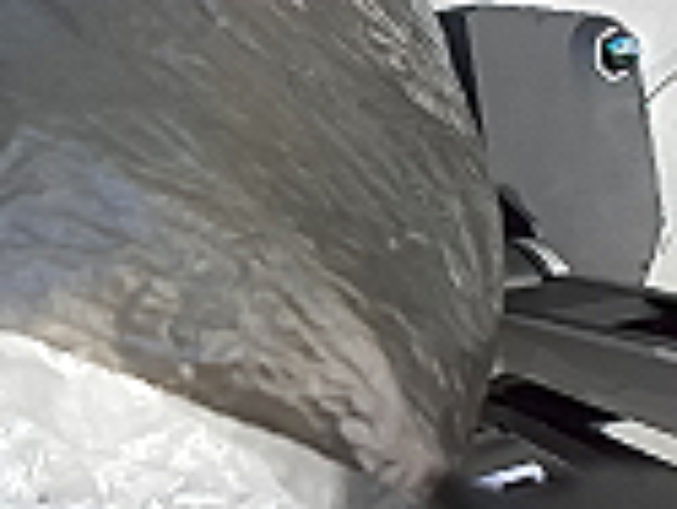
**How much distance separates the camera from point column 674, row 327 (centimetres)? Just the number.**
27.4

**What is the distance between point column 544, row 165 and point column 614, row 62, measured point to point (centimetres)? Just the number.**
14.4

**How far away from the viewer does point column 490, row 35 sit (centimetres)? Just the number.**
51.7

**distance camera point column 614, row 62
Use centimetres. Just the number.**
56.0

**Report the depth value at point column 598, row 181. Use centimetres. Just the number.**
56.0

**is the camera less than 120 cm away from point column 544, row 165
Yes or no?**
yes

